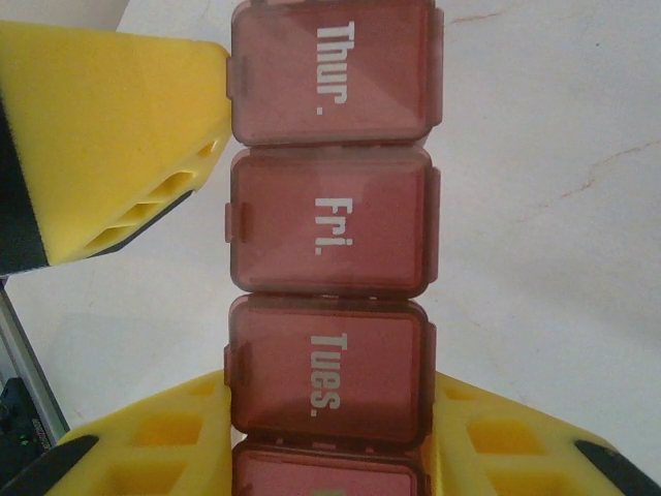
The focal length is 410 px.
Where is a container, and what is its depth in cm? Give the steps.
Position in the image: (328, 258)
Edge pixels: (226, 218), (438, 222)
Apparent size = sqrt((438 - 226)**2 + (222 - 218)**2) = 212 px
Actual size ~ 4.1 cm
Depth = focal length * actual size / apparent size = 410 * 4.1 / 212 = 7.9 cm
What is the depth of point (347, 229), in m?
0.074
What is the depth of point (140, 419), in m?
0.070
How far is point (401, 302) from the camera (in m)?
0.074
